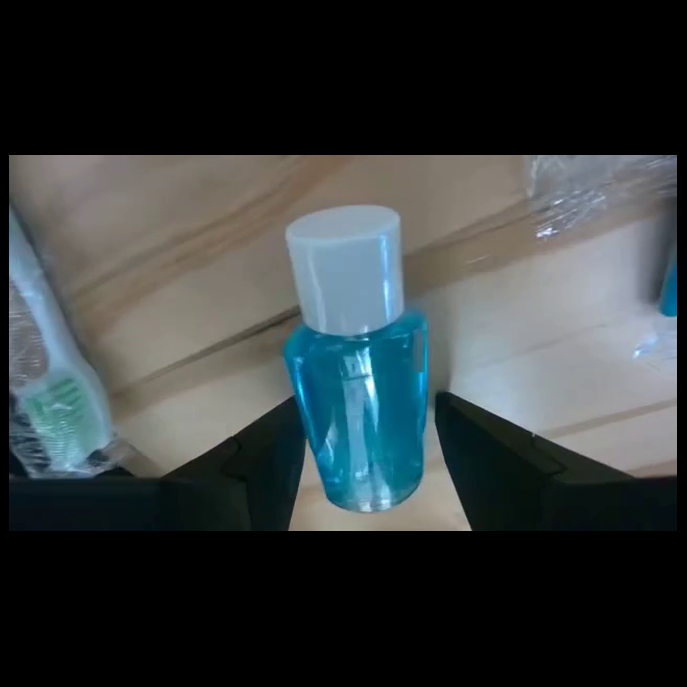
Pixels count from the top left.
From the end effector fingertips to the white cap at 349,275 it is 5.4cm.
